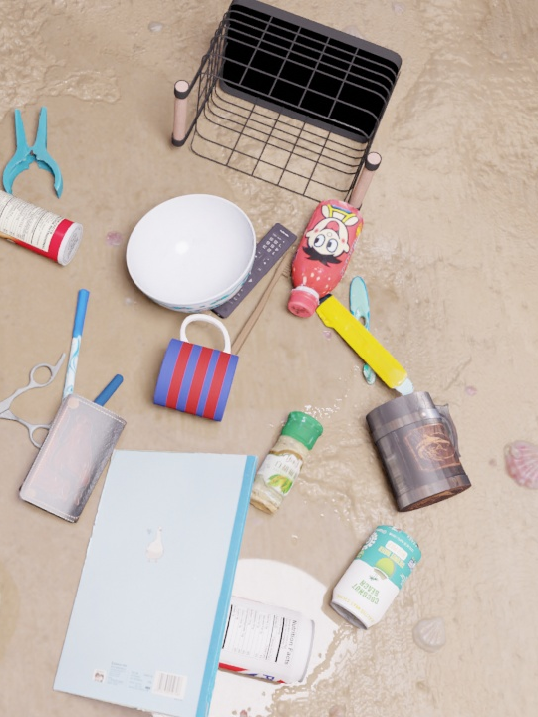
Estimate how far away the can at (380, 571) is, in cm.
93.9
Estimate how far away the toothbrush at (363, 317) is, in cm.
105.4
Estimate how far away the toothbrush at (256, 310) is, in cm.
105.6
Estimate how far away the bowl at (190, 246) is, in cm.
103.0
